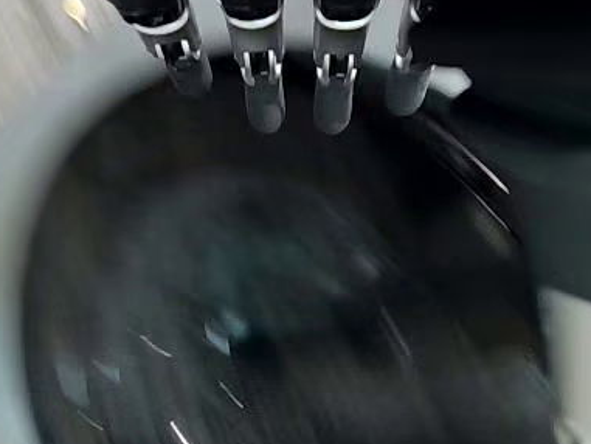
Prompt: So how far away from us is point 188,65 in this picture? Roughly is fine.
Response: 16 centimetres.

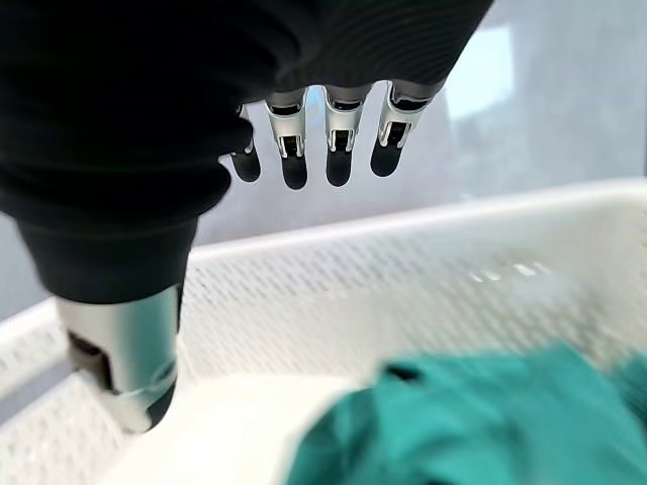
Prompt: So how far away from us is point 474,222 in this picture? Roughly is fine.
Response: 27 centimetres.

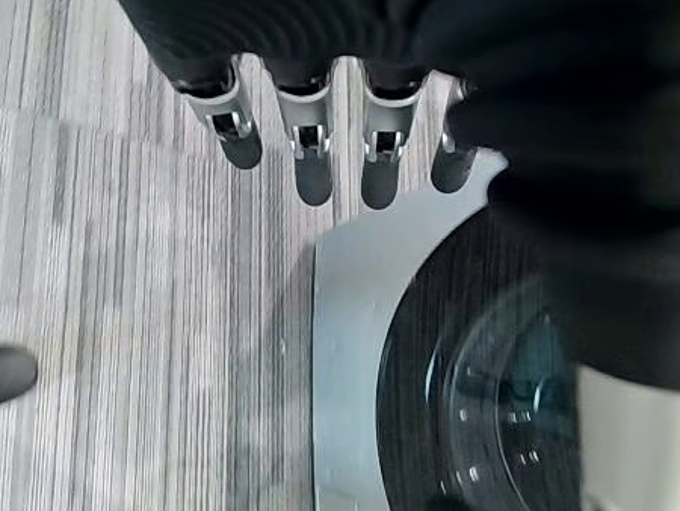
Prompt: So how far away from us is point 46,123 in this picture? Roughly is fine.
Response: 61 centimetres.

